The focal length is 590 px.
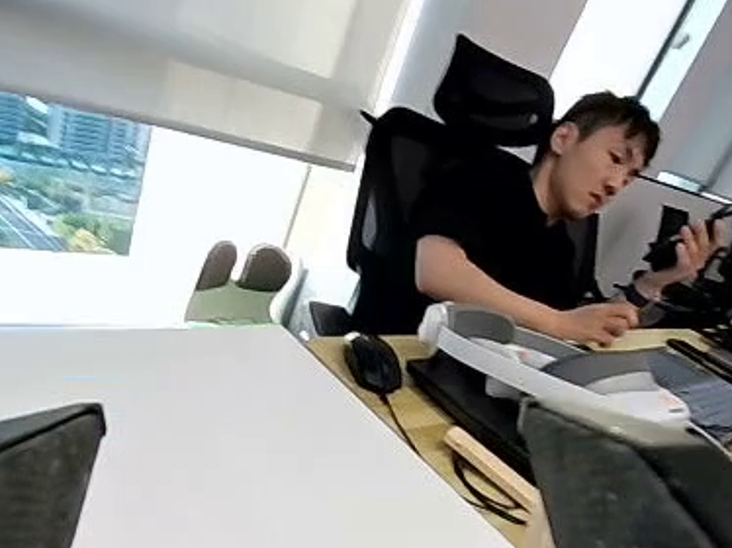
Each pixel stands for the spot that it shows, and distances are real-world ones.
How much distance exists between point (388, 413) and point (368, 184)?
0.704m

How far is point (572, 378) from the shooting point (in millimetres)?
611

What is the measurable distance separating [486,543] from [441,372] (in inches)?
10.40

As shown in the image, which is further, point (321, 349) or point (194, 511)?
point (321, 349)

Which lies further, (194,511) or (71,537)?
(194,511)

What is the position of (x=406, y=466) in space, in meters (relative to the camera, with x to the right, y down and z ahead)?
(0.037, 0.174, 0.522)

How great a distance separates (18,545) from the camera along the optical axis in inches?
2.62

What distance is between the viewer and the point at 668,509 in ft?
0.212

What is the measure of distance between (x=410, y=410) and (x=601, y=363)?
0.655ft

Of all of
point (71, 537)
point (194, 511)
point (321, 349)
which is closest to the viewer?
point (71, 537)

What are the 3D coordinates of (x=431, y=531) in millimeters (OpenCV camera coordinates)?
(53, 204, 452)

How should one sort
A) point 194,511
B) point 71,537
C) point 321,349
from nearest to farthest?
1. point 71,537
2. point 194,511
3. point 321,349

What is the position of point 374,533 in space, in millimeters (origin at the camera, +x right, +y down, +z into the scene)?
(8, 196, 426)

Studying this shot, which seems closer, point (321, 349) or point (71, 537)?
point (71, 537)

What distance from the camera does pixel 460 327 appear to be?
0.735 meters

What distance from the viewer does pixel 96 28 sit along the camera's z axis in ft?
4.375

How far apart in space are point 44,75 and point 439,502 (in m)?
1.272

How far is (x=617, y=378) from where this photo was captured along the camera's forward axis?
60.9 centimetres

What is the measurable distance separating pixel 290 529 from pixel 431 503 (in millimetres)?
141

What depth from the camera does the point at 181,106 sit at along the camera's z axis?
1527 millimetres

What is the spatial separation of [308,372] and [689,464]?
568 mm

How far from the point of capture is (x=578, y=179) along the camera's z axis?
4.105ft

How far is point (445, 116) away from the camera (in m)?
1.266
